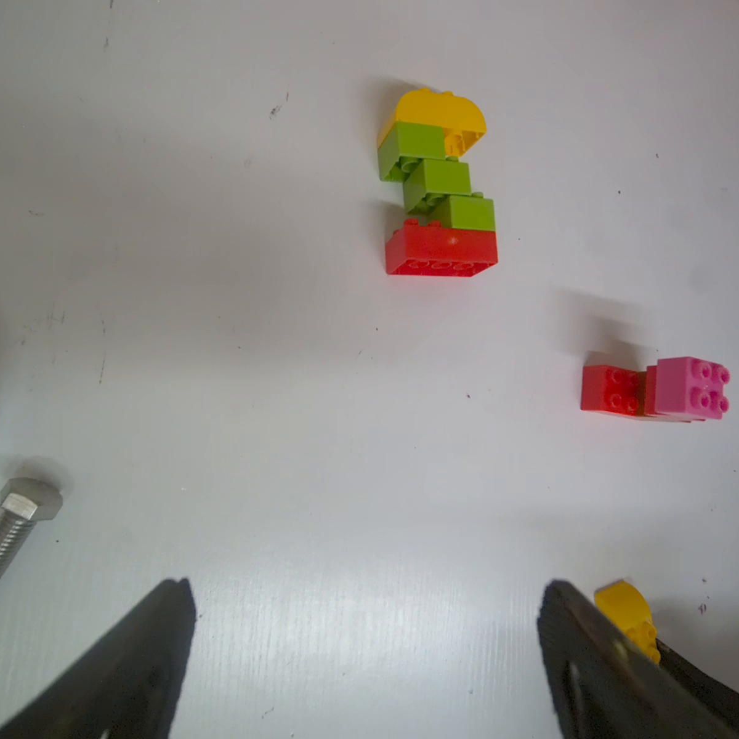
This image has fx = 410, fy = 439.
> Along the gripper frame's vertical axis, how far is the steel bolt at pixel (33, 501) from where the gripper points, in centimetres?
Down: 4.3 cm.
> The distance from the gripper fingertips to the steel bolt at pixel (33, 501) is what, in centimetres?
Roughly 17.1 cm.
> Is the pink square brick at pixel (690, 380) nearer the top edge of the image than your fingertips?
Yes.
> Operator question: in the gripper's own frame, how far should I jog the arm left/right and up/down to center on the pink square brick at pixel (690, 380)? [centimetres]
Right: 21.2 cm, down: 4.1 cm.
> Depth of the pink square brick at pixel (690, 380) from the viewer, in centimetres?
Roughly 27.0 cm.
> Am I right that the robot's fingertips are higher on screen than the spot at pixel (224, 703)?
Yes.
